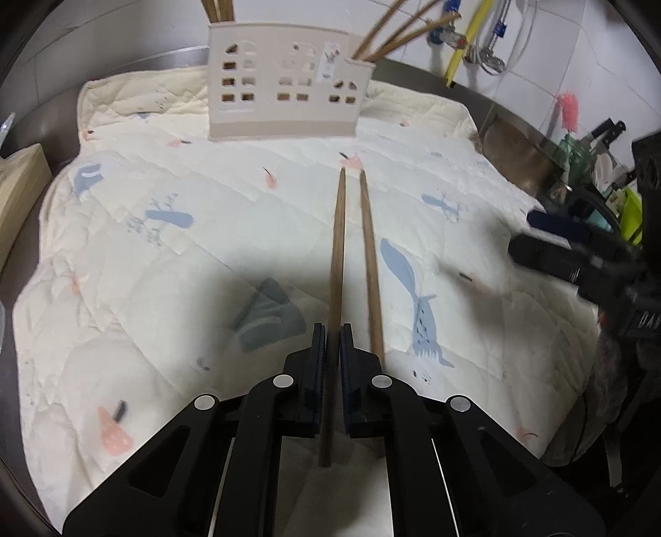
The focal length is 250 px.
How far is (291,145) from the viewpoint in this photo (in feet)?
0.865

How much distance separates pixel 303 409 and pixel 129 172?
0.273m

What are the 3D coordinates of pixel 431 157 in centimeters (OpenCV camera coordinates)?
(14.2, -15.7, 32.3)

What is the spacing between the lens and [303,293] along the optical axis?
15.1 centimetres

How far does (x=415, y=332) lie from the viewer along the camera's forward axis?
148 millimetres

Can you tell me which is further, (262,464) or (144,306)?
(144,306)

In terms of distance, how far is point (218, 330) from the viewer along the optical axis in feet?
0.411

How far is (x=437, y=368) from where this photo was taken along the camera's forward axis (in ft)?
0.441

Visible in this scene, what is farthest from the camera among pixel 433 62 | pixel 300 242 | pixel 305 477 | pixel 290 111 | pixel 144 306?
pixel 433 62

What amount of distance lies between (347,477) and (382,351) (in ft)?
0.238

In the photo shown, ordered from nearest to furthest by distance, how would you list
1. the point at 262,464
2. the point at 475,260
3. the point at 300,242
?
the point at 262,464
the point at 300,242
the point at 475,260

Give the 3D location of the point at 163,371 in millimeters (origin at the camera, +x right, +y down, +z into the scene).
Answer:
(-88, 54, 103)

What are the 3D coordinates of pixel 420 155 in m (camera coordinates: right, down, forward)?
(0.121, -0.154, 0.316)

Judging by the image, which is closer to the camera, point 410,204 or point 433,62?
point 410,204

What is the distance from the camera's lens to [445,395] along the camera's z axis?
12.4 centimetres

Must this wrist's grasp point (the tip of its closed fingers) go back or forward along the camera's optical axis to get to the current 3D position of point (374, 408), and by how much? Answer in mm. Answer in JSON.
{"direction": "back", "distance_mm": 58}

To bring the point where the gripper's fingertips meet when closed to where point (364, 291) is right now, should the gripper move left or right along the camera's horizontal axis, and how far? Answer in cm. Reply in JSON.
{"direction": "right", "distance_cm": 2.0}

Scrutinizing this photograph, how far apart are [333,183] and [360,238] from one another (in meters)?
0.072

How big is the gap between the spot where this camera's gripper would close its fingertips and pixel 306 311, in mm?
22

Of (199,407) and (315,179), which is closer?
(199,407)

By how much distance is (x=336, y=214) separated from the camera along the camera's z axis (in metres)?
0.200

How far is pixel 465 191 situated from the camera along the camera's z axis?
0.280 metres

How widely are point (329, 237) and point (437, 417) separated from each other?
141 millimetres

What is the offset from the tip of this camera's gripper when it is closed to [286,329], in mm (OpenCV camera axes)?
(-25, -1, 4)

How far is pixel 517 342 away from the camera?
0.155 meters

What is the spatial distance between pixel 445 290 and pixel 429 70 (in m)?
0.481

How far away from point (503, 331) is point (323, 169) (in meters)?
0.219
